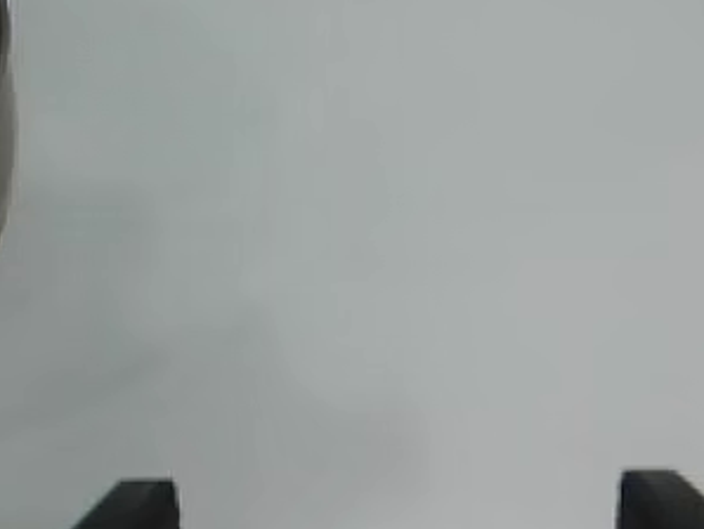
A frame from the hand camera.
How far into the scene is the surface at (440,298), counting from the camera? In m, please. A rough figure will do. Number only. 0.41
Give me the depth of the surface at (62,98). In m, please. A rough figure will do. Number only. 0.49
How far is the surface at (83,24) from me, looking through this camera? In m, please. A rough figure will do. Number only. 0.52
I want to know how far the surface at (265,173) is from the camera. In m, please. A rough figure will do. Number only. 0.45
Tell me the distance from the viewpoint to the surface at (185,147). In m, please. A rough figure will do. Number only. 0.47
